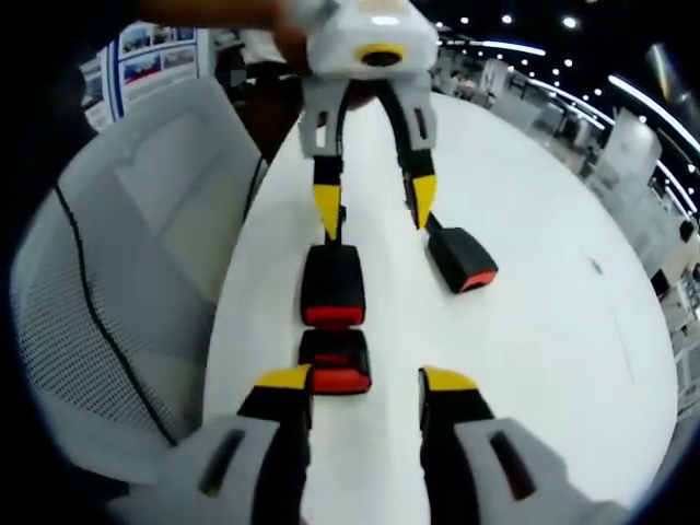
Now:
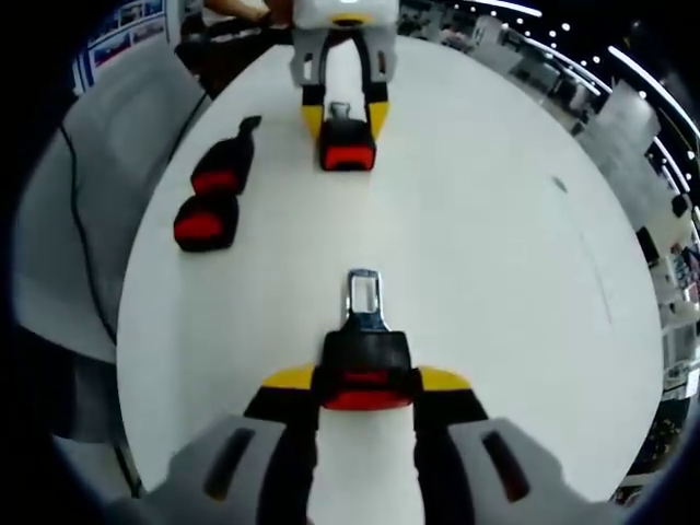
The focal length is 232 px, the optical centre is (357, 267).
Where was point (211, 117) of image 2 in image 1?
[266, 191]
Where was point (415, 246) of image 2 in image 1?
[507, 377]
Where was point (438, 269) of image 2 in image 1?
[522, 393]
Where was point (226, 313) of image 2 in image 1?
[351, 462]
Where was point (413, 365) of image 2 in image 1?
hidden
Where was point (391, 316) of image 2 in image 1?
hidden
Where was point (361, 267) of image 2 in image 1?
hidden
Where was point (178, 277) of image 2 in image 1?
hidden
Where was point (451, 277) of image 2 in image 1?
[530, 397]
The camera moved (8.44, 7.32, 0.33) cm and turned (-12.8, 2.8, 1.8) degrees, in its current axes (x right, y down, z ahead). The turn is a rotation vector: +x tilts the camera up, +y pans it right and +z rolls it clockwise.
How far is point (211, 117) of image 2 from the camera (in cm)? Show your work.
In image 1: (266, 191)
Lens distortion: too large to triangulate
Depth ≈ 25.1 cm
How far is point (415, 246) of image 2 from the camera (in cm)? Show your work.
In image 1: (507, 377)
Lens distortion: too large to triangulate
Depth ≈ 18.0 cm
